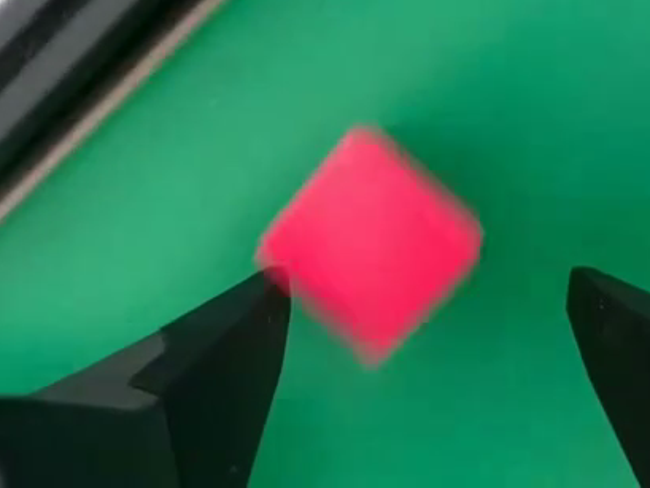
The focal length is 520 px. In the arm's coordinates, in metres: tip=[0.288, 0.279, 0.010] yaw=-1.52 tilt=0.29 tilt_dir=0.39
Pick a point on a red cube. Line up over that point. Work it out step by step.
Red cube: pixel (371, 242)
Where the gripper would land: (430, 297)
Error right in the picture ~ -0.011 m
Error up in the picture ~ 0.014 m
Picture right, in the arm's axes = (cos(yaw), sin(yaw)) = (cos(-1.52), sin(-1.52)) = (0.051, -0.999)
Picture up, in the arm's axes = (-sin(yaw), cos(yaw)) = (0.999, 0.051)
Move = error right * picture right + error up * picture up = -0.011 * (0.051, -0.999) + 0.014 * (0.999, 0.051) = (0.013, 0.012) m
New position = tip + move = (0.288, 0.279) + (0.013, 0.012) = (0.301, 0.291) m
Length of the move = sqrt(0.013**2 + 0.012**2) = 0.018 m
Lined up before moving (within 0.02 m)? 0.018 < 0.02, so yes
